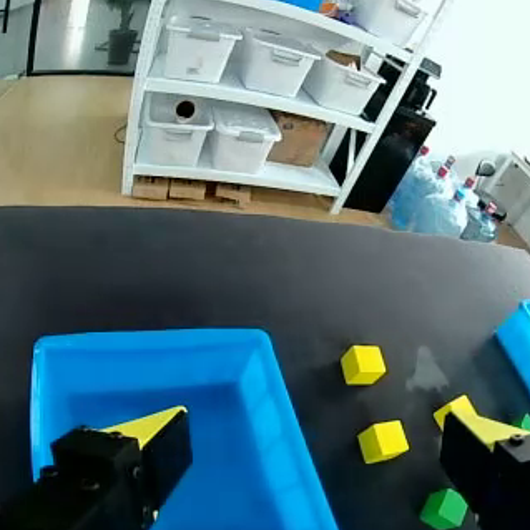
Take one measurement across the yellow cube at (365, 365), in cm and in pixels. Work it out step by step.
Physical span: about 4.1 cm
Edge pixels: (343, 365), (384, 365)
Span in pixels = 384 - 343 = 41 px
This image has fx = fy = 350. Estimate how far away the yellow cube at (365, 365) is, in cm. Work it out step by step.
Distance from the camera = focal length * physical span / span in pixels = 350 * 4.1 / 41 = 35.0 cm
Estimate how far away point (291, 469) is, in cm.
21.5
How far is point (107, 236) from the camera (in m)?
0.33
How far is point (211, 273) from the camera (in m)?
0.36
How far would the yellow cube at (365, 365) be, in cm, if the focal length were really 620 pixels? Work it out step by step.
Distance from the camera = focal length * physical span / span in pixels = 620 * 4.1 / 41 = 62.0 cm
